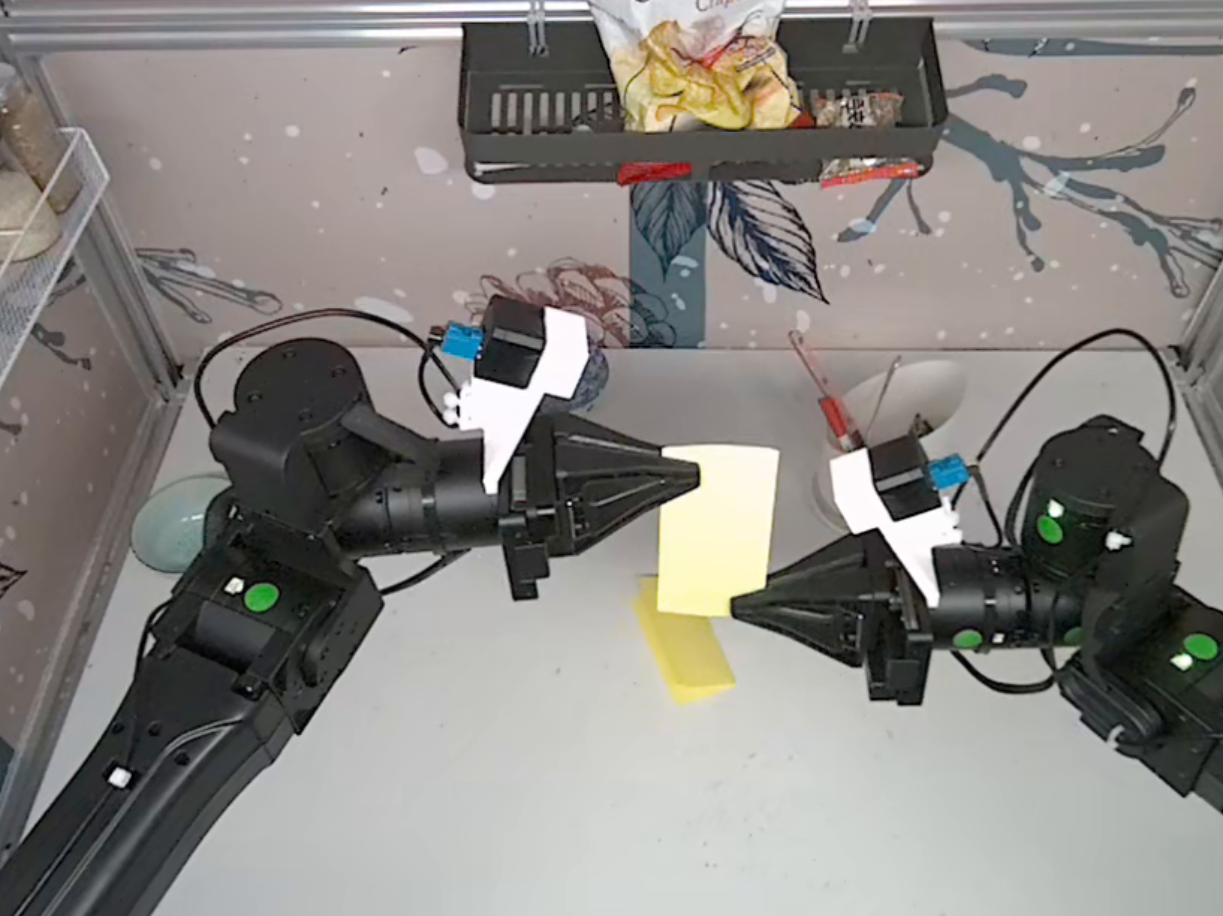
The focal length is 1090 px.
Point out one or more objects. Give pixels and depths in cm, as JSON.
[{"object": "black cap salt shaker", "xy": [9, 223], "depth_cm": 84.7}]
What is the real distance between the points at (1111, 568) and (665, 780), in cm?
50.7
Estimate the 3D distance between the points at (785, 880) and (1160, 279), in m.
0.806
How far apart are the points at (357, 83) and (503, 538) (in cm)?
67.5
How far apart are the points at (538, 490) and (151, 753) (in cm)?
20.1
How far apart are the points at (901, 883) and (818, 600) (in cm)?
42.1
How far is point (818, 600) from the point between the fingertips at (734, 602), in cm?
5.2
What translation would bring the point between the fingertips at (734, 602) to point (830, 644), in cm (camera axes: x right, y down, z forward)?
5.4, 2.3, -0.4
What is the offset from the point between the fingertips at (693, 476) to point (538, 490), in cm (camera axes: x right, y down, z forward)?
-7.7, 0.5, -4.8
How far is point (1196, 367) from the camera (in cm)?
126.2
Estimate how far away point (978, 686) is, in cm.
64.9
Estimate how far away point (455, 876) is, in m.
0.898
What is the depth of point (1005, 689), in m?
0.650
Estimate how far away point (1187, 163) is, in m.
1.120
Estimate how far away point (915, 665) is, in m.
0.572
